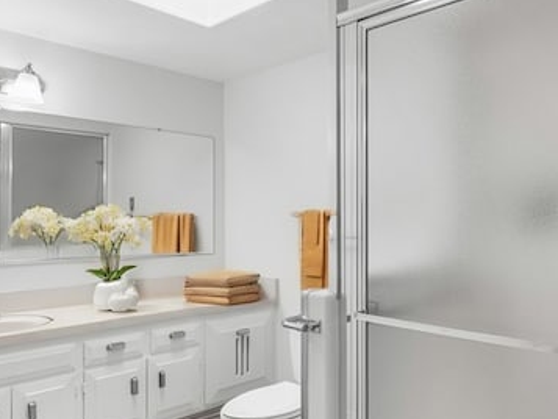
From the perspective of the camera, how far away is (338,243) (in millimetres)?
1627

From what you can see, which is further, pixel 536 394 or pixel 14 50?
pixel 14 50

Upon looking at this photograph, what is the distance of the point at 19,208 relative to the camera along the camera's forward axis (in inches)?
117

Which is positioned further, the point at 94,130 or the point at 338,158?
the point at 94,130

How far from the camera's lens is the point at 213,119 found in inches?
148

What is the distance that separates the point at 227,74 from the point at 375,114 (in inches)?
88.9

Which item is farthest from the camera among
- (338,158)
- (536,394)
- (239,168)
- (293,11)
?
(239,168)

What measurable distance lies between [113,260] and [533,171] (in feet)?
8.67

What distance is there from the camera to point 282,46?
2994 mm

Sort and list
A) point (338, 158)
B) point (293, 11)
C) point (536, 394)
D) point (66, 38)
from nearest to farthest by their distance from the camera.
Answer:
point (536, 394), point (338, 158), point (293, 11), point (66, 38)

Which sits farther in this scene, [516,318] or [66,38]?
[66,38]

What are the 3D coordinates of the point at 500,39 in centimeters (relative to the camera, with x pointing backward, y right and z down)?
(-121, 56, -43)

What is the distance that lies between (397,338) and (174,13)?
199cm

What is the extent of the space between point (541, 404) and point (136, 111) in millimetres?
2974

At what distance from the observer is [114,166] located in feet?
10.9

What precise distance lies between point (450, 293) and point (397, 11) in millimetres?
849

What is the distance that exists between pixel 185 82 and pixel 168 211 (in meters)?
0.92

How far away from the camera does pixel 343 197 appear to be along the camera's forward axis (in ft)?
5.36

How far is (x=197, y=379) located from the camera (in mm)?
2965

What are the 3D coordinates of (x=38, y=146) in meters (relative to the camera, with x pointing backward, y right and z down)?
(-3.06, -1.35, -0.36)

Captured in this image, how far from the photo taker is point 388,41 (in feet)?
4.96

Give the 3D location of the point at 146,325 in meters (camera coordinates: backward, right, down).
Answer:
(-2.81, -0.71, 0.63)

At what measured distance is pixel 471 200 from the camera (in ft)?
4.10
